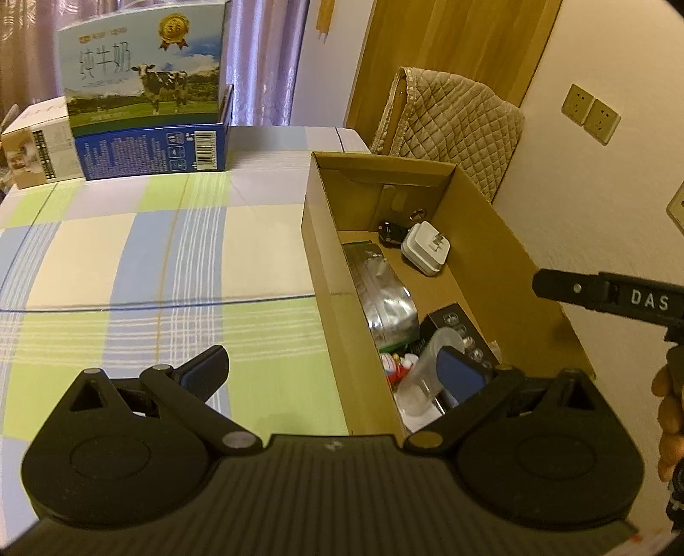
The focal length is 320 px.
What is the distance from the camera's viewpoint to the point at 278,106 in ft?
4.552

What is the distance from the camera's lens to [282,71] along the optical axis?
1248 millimetres

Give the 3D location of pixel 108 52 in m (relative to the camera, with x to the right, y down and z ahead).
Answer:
(-0.334, -0.325, 0.299)

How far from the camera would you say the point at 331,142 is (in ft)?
2.160

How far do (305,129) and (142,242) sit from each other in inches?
17.80

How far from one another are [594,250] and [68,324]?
100.3 centimetres

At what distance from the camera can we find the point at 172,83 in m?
0.378

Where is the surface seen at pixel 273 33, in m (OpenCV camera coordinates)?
(-0.260, -1.034, 1.091)

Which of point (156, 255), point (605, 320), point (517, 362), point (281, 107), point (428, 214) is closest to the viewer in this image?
point (517, 362)

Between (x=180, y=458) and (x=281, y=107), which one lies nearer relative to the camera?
(x=180, y=458)

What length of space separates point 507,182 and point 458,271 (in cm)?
59.8

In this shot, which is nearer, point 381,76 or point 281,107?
point 381,76

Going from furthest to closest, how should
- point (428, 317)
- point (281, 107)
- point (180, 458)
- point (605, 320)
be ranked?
point (281, 107), point (605, 320), point (428, 317), point (180, 458)

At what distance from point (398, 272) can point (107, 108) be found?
53.0cm

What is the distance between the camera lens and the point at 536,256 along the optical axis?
76.3 centimetres

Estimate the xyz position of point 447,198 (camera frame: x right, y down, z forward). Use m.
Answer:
(0.173, -0.110, 0.452)

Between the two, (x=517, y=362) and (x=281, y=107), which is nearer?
(x=517, y=362)

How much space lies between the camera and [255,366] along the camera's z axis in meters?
0.320

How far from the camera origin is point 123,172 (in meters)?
0.461

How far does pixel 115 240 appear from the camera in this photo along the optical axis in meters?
0.384

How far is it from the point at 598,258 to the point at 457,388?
747mm

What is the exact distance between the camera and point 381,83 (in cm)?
63.9

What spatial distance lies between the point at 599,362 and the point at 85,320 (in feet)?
3.283
